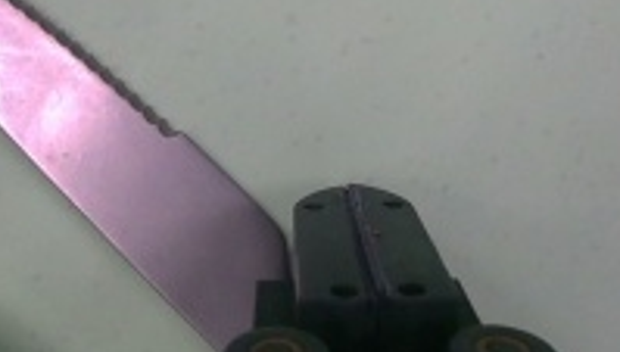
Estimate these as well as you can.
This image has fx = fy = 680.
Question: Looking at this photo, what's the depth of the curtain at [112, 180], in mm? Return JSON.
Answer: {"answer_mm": null}

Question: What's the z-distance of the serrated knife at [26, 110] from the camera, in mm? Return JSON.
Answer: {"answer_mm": 112}

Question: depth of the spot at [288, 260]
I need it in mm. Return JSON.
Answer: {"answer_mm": 97}

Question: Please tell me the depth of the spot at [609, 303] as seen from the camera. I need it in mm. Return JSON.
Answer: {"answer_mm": 120}

